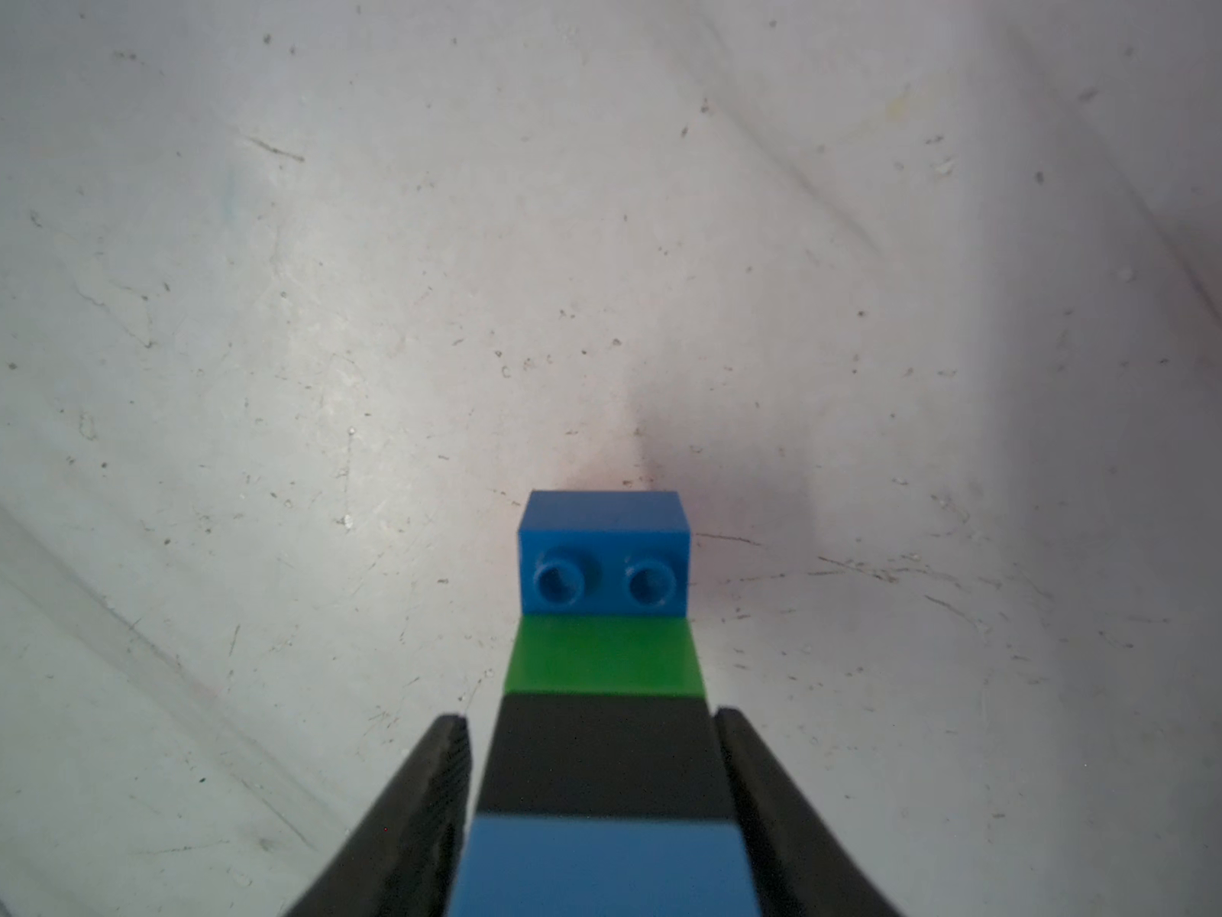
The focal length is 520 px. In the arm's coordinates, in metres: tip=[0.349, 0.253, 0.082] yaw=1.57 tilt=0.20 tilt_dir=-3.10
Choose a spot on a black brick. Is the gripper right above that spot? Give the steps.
Black brick: pixel (604, 753)
Spot straight below the gripper: (589, 565)
Gap right in the image ≈ 0.003 m
Gap up in the image ≈ 0.019 m (measured in the arm's xy plane; from this camera angle, the point appears below the landing spot)
Image right, in the arm's axes = (cos(yaw), sin(yaw)) = (cos(1.57), sin(1.57)) = (0.001, 1.000)
Image up, in the arm's axes = (-sin(yaw), cos(yaw)) = (-1.000, 0.001)
Move = gap right · image right + gap up · image up = 0.003 · (0.001, 1.000) + 0.019 · (-1.000, 0.001) = (-0.019, 0.003) m
Goal = tip + move = (0.349, 0.253) + (-0.019, 0.003) = (0.330, 0.256) m
Distance to move = √((-0.019)² + 0.003²) = 0.019 m
Lined up (within 0.02 m)? 0.019 < 0.02, so yes
